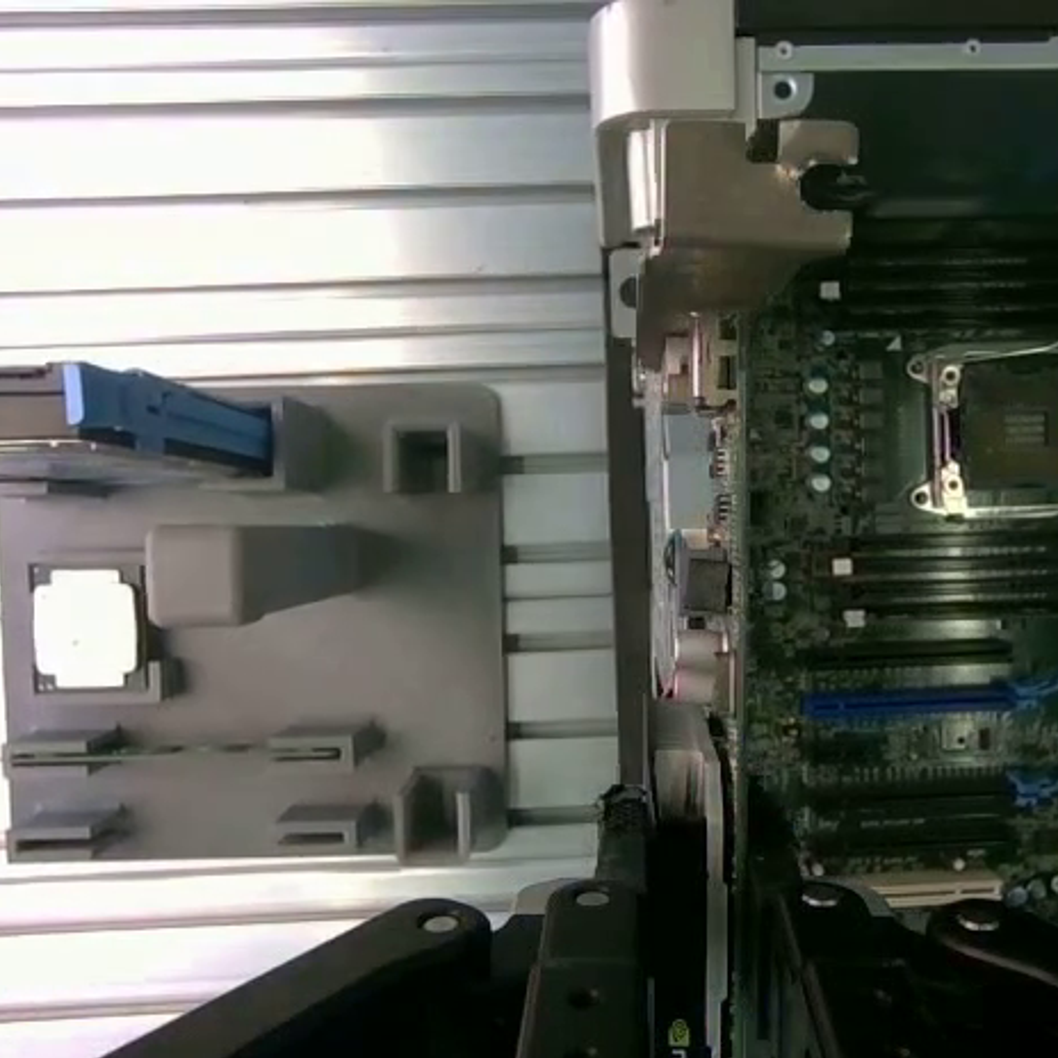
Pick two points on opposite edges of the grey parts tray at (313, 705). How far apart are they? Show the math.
Physical size ≈ 21.5 cm
Edges: (6, 630), (500, 621)
Apparent size = sqrt((500 - 6)^2 + (630 - 621)^2) = 494 px
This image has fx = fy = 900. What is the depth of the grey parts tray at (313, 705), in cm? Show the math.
Distance from the camera = focal length * physical size / apparent size = 900 * 21.5 / 494 = 39.2 cm
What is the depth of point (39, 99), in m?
0.391
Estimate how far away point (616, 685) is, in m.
0.391
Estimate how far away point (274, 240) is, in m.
0.395
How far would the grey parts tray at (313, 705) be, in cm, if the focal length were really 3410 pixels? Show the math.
Distance from the camera = focal length * physical size / apparent size = 3410 * 21.5 / 494 = 148.4 cm
